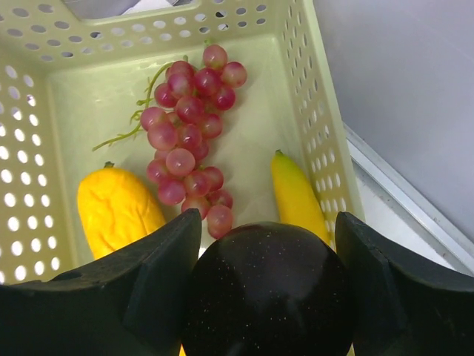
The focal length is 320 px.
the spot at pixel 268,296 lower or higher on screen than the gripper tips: Lower.
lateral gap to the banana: 0.019 m right.
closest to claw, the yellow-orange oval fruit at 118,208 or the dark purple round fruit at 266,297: The dark purple round fruit.
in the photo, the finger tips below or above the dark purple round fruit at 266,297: Above.
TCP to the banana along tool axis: 0.053 m.
